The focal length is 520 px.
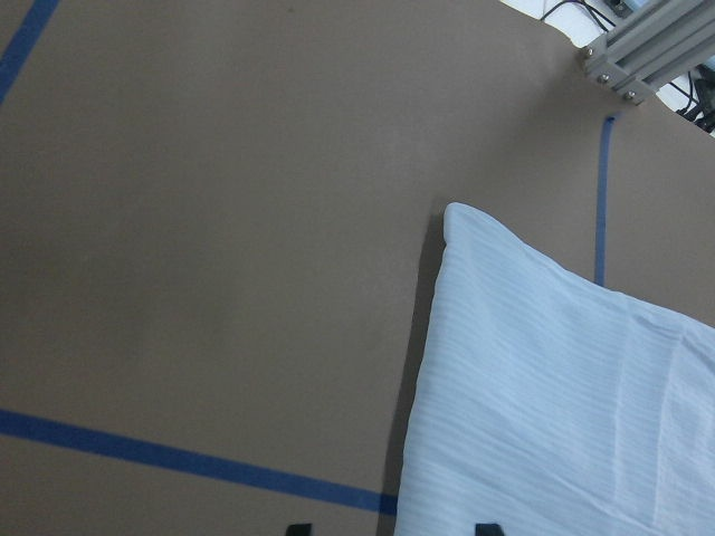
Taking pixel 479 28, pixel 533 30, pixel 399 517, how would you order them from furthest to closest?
pixel 533 30 → pixel 479 28 → pixel 399 517

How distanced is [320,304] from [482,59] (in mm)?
247

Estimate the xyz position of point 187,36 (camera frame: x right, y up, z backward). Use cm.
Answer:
(-10.0, 13.8, -30.4)

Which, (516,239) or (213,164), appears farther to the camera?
(516,239)

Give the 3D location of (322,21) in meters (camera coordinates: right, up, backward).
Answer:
(-0.024, 0.168, -0.350)

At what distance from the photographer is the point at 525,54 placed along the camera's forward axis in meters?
0.431

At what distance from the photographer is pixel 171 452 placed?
0.795ft

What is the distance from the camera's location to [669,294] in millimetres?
428

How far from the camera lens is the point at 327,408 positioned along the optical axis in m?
0.280

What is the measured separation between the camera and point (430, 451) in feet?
0.964

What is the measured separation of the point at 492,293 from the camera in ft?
1.134

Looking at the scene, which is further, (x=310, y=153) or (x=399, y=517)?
(x=310, y=153)

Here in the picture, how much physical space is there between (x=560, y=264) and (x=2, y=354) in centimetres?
34.5

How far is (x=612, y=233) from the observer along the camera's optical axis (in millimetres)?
416

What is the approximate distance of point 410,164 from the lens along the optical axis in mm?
349

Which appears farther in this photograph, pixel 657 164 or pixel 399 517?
pixel 657 164

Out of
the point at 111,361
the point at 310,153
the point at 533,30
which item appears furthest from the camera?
the point at 533,30

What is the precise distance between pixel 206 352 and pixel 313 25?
0.744 ft

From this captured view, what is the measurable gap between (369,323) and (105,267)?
5.62 inches

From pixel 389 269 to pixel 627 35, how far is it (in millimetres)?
290

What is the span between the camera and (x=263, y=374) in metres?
0.270

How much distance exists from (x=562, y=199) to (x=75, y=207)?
0.333 m

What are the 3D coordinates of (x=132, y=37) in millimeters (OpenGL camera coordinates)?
(-126, 131, -290)
